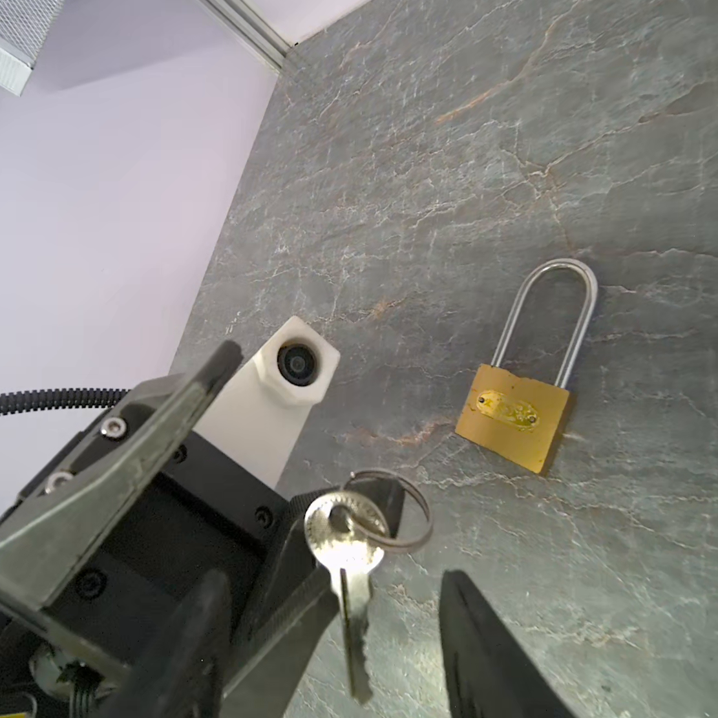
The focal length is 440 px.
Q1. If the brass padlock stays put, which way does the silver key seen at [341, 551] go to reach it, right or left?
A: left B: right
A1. B: right

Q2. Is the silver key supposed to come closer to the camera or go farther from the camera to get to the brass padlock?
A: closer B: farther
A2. B: farther

